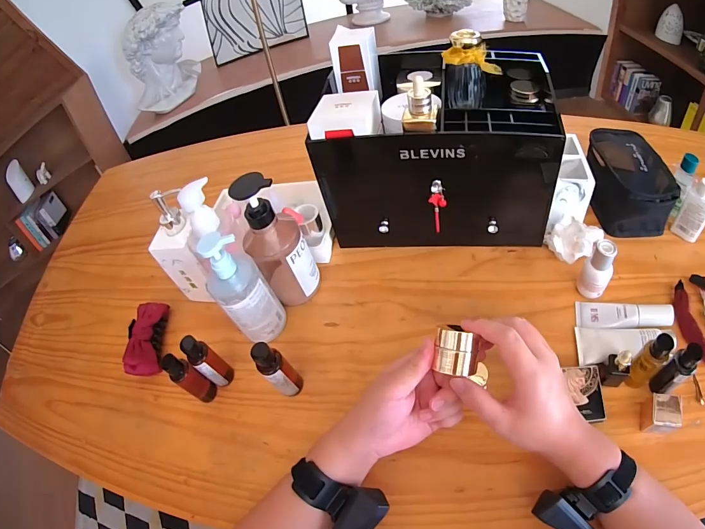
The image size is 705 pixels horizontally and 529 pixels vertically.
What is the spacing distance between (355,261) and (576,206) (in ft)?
1.079

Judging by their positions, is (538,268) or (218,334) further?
(218,334)

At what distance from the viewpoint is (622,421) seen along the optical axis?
34.3cm

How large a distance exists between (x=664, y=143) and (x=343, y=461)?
0.847 m

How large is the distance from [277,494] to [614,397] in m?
0.388

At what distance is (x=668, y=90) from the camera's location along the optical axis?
1.600 metres

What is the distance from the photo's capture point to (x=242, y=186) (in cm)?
43.0

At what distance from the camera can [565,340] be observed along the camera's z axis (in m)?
0.419

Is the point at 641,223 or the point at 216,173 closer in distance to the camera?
the point at 641,223

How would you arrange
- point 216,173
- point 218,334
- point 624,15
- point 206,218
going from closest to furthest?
point 206,218 < point 218,334 < point 216,173 < point 624,15

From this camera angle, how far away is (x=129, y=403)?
50.1cm

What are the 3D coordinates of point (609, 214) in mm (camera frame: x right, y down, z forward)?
(381, -82, 496)

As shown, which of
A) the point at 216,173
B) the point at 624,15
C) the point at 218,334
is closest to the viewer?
the point at 218,334

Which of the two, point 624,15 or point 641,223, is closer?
point 641,223

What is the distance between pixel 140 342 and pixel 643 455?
27.15 inches

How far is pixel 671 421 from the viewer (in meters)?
0.290

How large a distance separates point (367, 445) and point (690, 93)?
2430 mm

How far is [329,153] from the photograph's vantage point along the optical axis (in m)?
0.723

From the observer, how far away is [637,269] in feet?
1.500

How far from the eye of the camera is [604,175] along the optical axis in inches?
19.01

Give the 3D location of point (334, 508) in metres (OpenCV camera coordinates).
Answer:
(-0.030, 0.228, 0.323)

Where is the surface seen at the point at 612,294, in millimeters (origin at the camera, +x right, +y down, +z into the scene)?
(348, 37, 443)

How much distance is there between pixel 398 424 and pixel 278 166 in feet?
1.713
